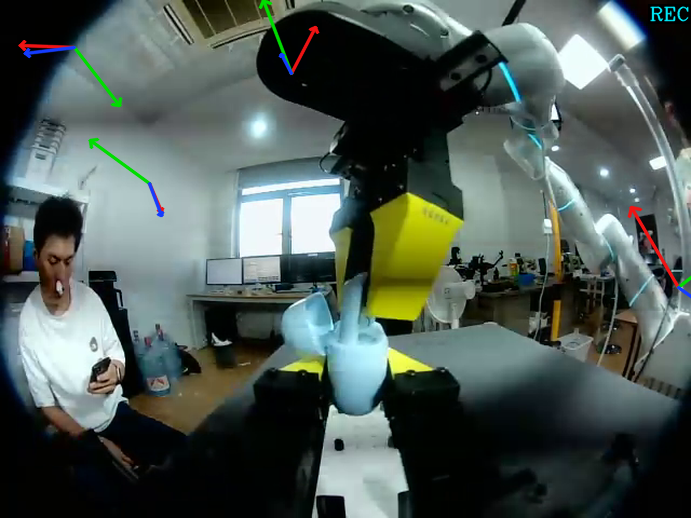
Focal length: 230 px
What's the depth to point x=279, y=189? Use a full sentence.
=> The estimated depth of point x=279, y=189 from the camera is 10.2 feet.
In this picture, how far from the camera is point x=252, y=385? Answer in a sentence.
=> The distance from the camera to point x=252, y=385 comes out to 1.2 feet.
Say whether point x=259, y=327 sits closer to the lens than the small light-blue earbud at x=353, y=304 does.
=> Nope.
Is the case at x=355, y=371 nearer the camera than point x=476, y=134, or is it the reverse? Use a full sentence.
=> Of the case at x=355, y=371 and point x=476, y=134, the one in front from the camera's view is the case at x=355, y=371.
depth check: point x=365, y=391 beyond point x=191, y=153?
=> Nope.
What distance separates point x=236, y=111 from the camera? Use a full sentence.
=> Seen from the camera, point x=236, y=111 lies at a depth of 6.0 feet.
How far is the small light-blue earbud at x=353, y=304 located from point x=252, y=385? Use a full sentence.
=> The estimated distance from point x=252, y=385 to the small light-blue earbud at x=353, y=304 is 1.3 feet.
